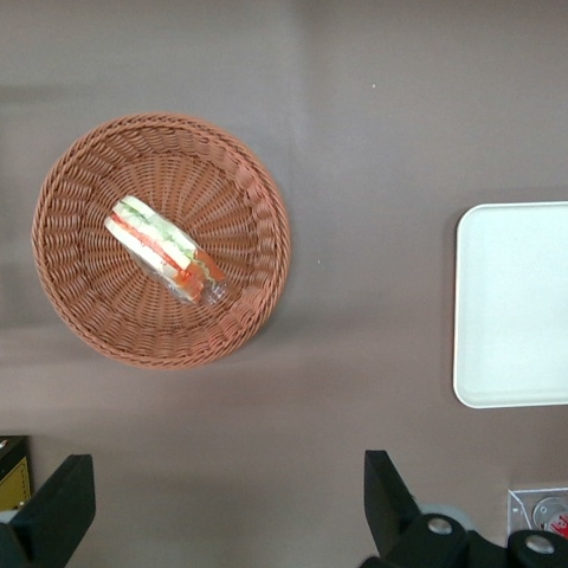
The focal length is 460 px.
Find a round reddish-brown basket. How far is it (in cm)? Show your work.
Pixel: (232, 320)
Opposite edges: (32, 241), (290, 241)
Apparent span = 290 - 32 = 258 px
Physical span ~ 29.5 cm
Distance = focal length * physical span / apparent span = 460 * 29.5 / 258 = 52.6 cm
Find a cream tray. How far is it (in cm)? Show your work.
Pixel: (541, 308)
Opposite edges: (543, 202), (543, 405)
Apparent span = 405 - 202 = 203 px
Physical span ~ 26.6 cm
Distance = focal length * physical span / apparent span = 460 * 26.6 / 203 = 60.3 cm
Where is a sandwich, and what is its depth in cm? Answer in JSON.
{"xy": [161, 247], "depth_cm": 47.4}
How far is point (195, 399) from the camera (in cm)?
60.8
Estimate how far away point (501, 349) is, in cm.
59.7
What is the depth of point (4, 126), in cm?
56.0
